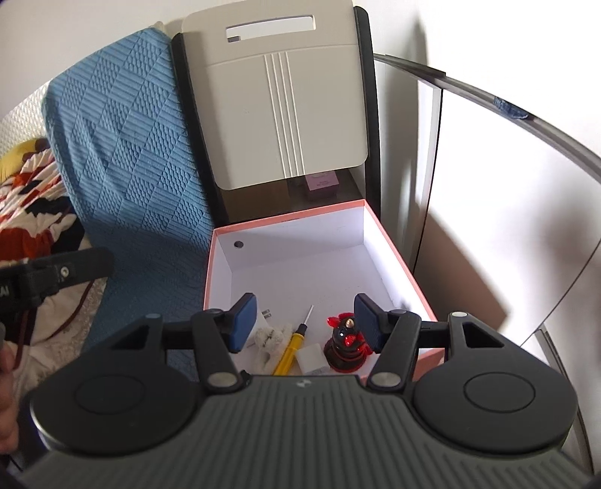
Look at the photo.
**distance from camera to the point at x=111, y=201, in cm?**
Somewhere near 48.8 centimeters.

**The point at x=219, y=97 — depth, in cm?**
It's about 42.2 centimeters away.

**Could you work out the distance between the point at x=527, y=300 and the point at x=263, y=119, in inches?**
They're about 21.0 inches apart.

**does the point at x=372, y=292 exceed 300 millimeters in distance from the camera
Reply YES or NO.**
YES

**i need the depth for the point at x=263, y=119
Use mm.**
The depth is 459 millimeters.

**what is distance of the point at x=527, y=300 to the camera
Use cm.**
Maybe 31.4 centimeters.

